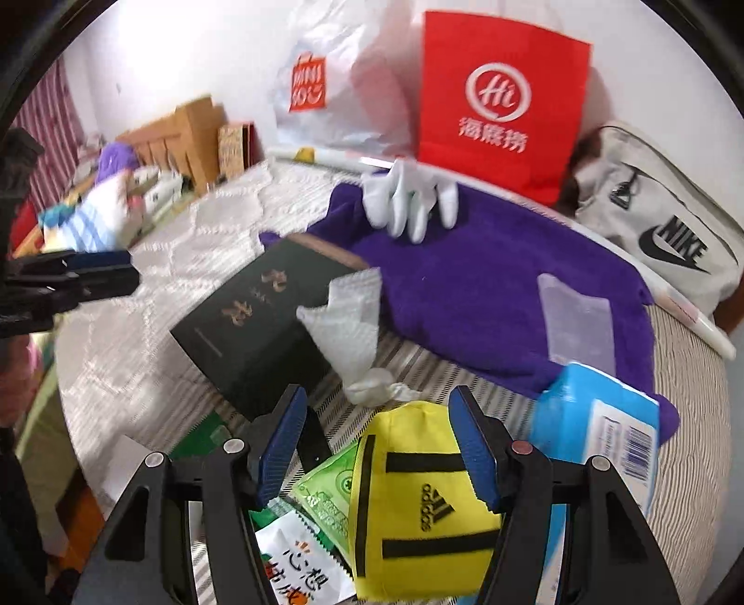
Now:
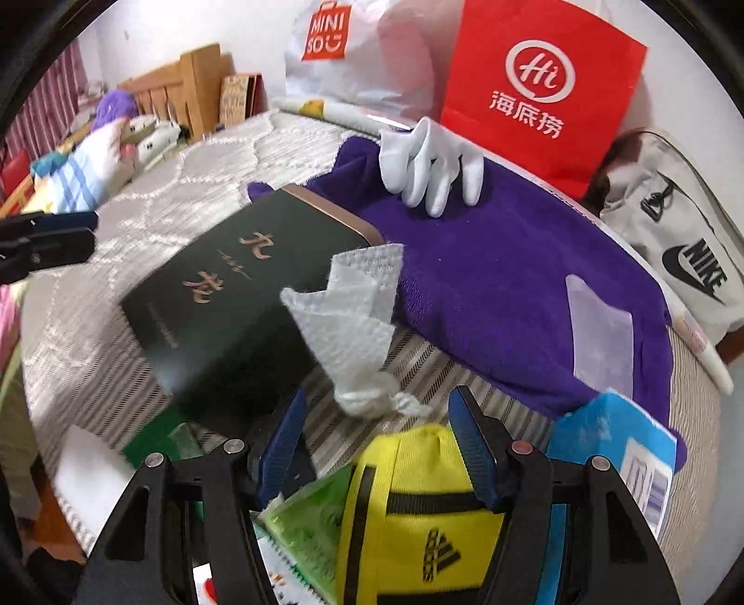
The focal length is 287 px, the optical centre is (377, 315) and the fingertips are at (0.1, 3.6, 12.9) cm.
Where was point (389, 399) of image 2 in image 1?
[385, 389]
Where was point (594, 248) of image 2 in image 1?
[568, 247]
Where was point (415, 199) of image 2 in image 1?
[398, 230]
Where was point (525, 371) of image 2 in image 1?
[503, 360]
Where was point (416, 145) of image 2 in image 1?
[393, 184]
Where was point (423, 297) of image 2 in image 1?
[409, 310]
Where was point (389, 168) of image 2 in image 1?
[372, 208]
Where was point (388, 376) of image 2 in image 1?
[383, 370]
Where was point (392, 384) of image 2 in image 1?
[387, 377]
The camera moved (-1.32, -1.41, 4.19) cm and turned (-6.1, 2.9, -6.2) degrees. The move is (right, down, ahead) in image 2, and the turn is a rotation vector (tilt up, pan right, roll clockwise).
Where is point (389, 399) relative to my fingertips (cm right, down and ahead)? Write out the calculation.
In image 1: (385, 389)
Lens distortion: small
Without the rotation = (385, 389) rotated by (6.1, -2.9, 6.2) degrees = (364, 357)
Parallax in y = 357 − 399 = -42 px
Pixels from centre = 357 − 315 = 42 px
Depth = (focal length × move down − pixels from centre × move ahead) ÷ parallax = (287 × (-1.41) − 42 × 4.19) ÷ (-42) = (-404.67 − 175.98) ÷ (-42) = -580.65 ÷ (-42) = 13.8 cm
Right of the camera ≈ 0.6 cm
Down from the camera ≈ 4.2 cm
Offset = (right, down, depth) − fingertips = (0.6, 4.2, 13.8) − (0.1, 3.6, 12.9) = (0.5, 0.6, 0.9) cm
Is that point where the fingertips would close? maybe
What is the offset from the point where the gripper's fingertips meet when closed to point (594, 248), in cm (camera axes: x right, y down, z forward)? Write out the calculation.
In image 1: (568, 247)
Lens distortion: too large to triangulate
Depth ≈ 22.9 cm
Right of the camera ≈ 22.5 cm
Down from the camera ≈ -7.0 cm
Offset = (right, down, depth) − fingertips = (22.5, -7.0, 22.9) − (0.1, 3.6, 12.9) = (22.4, -10.6, 10.0) cm
Is that point where the fingertips would close? no
